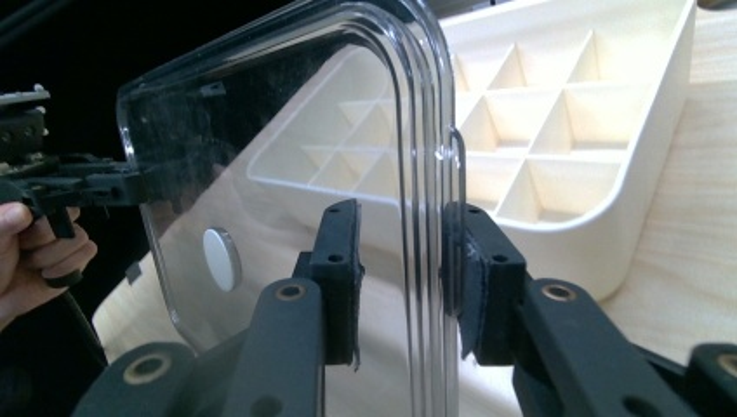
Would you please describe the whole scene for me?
A dark gripper is holding the edge of a clear plastic panel with rounded corners, in front of a cream-coloured tray divided into compartments. The tray rests on a light wood-grain surface. On the left, a hand is holding another dark device against a black background.

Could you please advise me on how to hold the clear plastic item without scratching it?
Grip it gently by the edges.

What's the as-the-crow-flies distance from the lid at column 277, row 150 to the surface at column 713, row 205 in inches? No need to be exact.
Approx. 9 inches.

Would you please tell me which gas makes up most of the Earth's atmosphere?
Nitrogen makes up most of the Earth's atmosphere.

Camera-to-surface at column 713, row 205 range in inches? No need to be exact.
Approx. 8 inches.

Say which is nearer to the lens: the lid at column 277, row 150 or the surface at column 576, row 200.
The lid at column 277, row 150.

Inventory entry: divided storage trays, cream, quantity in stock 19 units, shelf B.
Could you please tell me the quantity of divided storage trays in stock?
19 units

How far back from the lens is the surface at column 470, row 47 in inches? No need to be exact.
Approx. 13 inches.

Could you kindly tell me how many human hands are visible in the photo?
There is one human hand visible.

